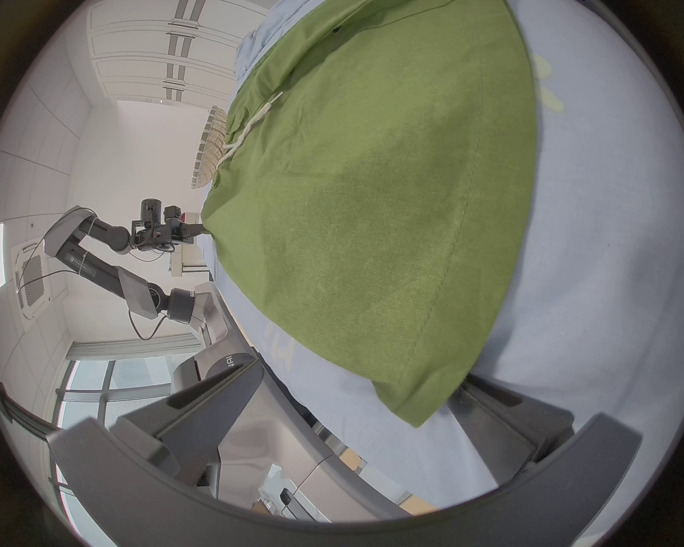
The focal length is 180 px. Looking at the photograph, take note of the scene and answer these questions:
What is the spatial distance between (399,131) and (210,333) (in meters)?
0.425

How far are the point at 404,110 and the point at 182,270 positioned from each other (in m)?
3.661

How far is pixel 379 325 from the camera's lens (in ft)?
0.246

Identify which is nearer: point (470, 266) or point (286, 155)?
point (470, 266)

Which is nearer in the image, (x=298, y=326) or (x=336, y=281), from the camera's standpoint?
(x=336, y=281)

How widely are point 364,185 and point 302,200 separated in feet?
0.137

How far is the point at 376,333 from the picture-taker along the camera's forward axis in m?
0.076

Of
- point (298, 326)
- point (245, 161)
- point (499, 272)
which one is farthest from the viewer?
point (245, 161)

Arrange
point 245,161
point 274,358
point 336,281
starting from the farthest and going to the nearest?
point 245,161
point 274,358
point 336,281

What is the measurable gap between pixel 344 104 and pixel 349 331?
0.406 ft

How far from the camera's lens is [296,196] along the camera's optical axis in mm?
107

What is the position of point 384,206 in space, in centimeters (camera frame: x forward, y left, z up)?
(7.1, -1.7, 2.7)

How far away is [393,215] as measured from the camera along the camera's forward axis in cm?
6.8

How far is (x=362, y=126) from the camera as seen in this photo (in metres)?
0.076

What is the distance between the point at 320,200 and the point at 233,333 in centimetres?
28.0

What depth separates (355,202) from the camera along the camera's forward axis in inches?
3.17

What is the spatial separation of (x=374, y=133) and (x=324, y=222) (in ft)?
0.164

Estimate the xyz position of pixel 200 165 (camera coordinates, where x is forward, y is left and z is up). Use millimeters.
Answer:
(362, 368, 283)

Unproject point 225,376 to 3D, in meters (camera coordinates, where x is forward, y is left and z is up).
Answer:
(0.066, 0.051, -0.045)

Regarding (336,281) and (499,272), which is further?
(336,281)

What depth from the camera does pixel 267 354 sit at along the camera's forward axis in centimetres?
16.1

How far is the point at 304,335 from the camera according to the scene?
10.8cm

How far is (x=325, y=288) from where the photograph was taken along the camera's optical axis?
95 mm
